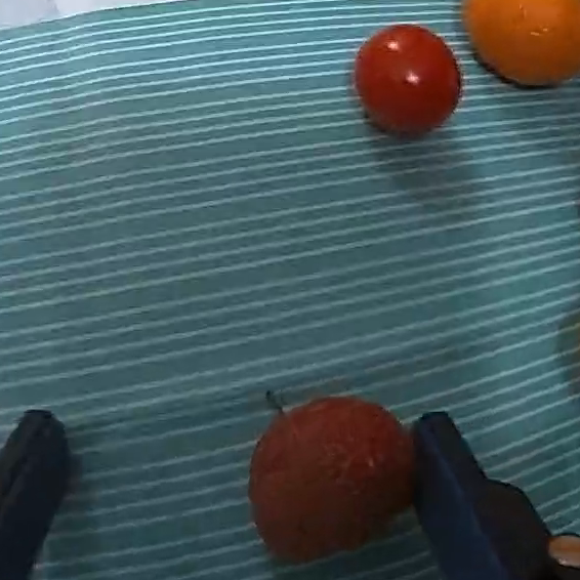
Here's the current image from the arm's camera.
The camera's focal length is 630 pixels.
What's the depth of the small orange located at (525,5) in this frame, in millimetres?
Roughly 148 mm from the viewpoint.
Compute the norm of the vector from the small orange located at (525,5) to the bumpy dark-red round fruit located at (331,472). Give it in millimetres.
132 mm or so.
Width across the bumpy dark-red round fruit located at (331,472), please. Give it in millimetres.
The bumpy dark-red round fruit located at (331,472): about 31 mm.
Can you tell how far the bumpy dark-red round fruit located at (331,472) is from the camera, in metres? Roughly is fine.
It's 0.10 m away.
